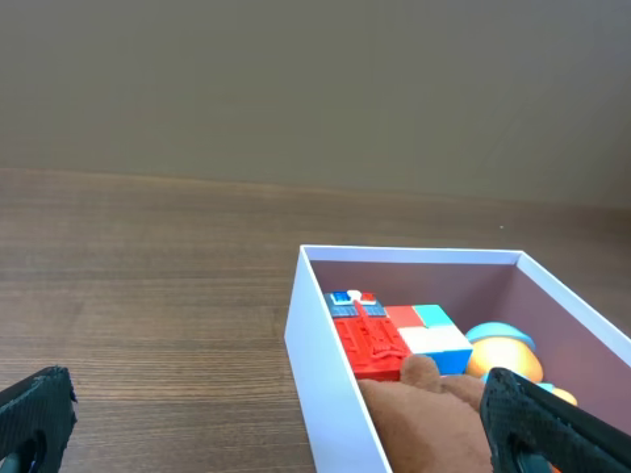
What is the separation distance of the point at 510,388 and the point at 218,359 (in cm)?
26.9

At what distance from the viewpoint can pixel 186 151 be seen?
582 mm

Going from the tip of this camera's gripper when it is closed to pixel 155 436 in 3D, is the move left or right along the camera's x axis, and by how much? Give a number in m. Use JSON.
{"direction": "left", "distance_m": 0.091}

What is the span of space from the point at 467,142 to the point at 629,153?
0.290 meters

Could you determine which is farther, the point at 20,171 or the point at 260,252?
the point at 20,171

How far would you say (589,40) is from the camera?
616 millimetres

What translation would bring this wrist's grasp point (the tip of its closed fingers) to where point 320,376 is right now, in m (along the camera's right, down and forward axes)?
(0.011, 0.051, 0.165)

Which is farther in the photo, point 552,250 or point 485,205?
point 485,205

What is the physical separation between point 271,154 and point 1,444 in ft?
1.851

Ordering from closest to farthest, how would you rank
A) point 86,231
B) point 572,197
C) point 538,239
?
1. point 86,231
2. point 538,239
3. point 572,197

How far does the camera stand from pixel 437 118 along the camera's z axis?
633 mm

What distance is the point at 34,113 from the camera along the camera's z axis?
1.690ft

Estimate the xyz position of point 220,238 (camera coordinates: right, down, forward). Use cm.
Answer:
(-10.8, 0.2, 47.4)

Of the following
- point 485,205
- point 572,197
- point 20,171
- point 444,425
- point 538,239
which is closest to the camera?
point 444,425

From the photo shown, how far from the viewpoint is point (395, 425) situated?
0.678 ft

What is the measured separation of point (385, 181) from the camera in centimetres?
67.1

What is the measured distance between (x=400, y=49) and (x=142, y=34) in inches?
12.87

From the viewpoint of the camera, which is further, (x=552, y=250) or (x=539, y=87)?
(x=539, y=87)

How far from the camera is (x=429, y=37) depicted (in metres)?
0.570

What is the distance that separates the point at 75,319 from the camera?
12.92 inches

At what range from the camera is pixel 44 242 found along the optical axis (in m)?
0.411

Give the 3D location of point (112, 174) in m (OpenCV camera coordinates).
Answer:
(-0.284, -0.087, 0.573)

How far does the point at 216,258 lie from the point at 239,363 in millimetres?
146

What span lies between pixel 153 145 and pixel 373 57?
31.8 cm

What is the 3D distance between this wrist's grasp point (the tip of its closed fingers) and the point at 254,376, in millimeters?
235

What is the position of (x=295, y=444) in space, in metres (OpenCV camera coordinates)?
(-0.014, 0.134, 0.273)

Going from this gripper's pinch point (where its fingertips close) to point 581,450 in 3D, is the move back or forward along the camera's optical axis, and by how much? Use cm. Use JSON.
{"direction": "back", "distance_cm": 2.6}
